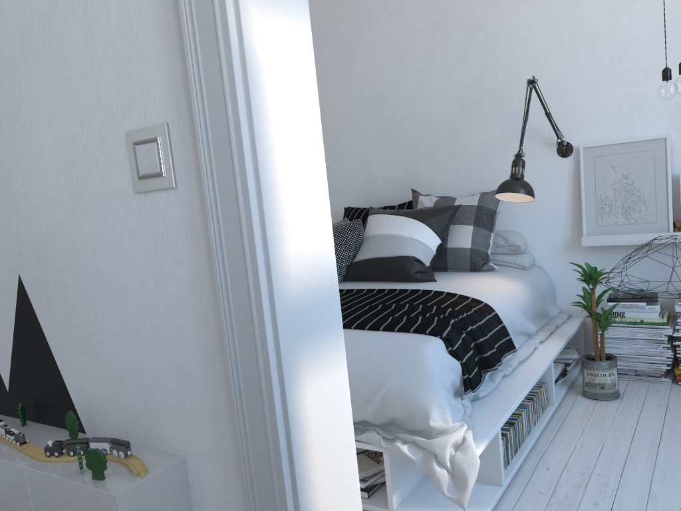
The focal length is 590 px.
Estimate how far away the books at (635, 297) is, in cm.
318.2
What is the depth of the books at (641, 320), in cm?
320.6
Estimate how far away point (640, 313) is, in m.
3.175
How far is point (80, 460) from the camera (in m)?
1.263
